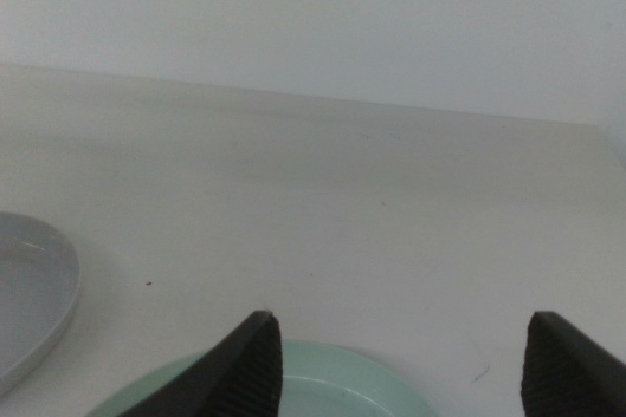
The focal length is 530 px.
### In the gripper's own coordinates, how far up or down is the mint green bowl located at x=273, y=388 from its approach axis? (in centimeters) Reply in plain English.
The vertical component of the mint green bowl located at x=273, y=388's offset from the gripper axis, in the wrist image, is 0.2 centimeters down.

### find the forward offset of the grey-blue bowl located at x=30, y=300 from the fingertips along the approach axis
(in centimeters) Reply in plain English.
The forward distance from the fingertips along the tool axis to the grey-blue bowl located at x=30, y=300 is 18.3 centimeters.

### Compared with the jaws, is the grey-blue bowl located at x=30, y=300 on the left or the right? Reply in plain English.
Relative to the end effector, the grey-blue bowl located at x=30, y=300 falls on the left.

